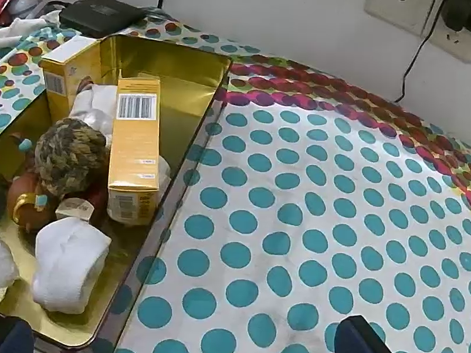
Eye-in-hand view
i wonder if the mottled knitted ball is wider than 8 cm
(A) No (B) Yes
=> A
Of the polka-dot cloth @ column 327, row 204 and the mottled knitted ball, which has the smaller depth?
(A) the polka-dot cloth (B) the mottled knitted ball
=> B
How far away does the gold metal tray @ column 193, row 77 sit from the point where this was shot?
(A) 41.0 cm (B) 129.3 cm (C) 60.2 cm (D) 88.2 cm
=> A
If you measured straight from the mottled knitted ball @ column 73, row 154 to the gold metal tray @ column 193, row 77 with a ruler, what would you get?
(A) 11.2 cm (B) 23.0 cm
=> B
